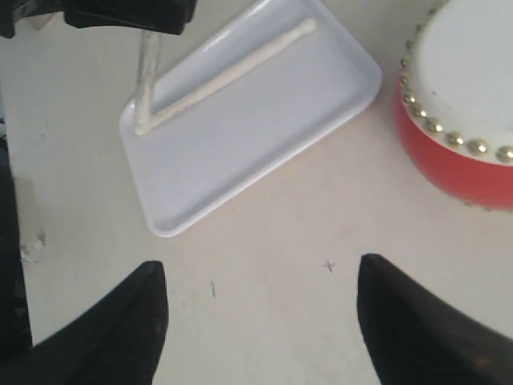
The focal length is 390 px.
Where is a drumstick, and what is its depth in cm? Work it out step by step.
Position in the image: (307, 26)
Opposite edges: (137, 133), (315, 21)
Size in pixels = sqrt((315 - 137)^2 + (133 - 21)^2) = 210 px
Physical size: about 22.9 cm
Depth = focal length * physical size / size in pixels = 390 * 22.9 / 210 = 42.5 cm
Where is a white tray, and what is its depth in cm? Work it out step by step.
Position in the image: (198, 160)
Opposite edges: (133, 174), (347, 31)
Size in pixels = sqrt((347 - 133)^2 + (174 - 31)^2) = 257 px
Physical size: about 26.3 cm
Depth = focal length * physical size / size in pixels = 390 * 26.3 / 257 = 39.9 cm
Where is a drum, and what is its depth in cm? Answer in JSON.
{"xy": [453, 103], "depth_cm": 20.1}
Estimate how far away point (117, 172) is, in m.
0.45
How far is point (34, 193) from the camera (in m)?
0.51
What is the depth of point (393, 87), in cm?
33.3
